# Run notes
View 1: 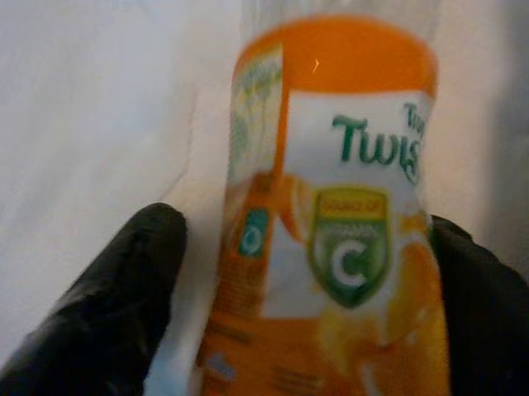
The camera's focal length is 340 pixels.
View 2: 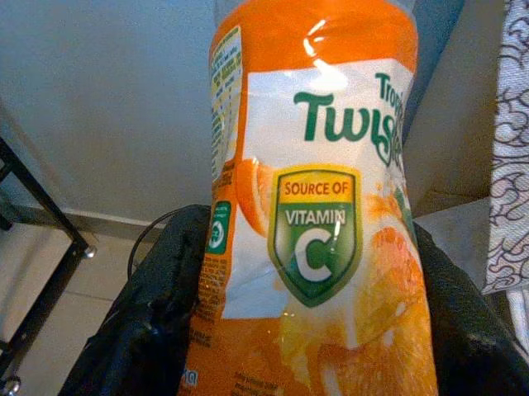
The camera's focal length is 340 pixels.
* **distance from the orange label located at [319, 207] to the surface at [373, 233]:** 1.1cm
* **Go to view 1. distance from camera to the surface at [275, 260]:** 6.6cm
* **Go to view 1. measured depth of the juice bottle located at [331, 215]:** 6.7cm
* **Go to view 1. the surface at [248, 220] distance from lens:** 7.2cm
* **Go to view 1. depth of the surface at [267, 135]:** 7.5cm
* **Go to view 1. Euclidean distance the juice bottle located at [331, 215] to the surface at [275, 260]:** 1.4cm
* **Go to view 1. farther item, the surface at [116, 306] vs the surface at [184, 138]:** the surface at [184, 138]
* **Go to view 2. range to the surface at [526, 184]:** 21.4cm
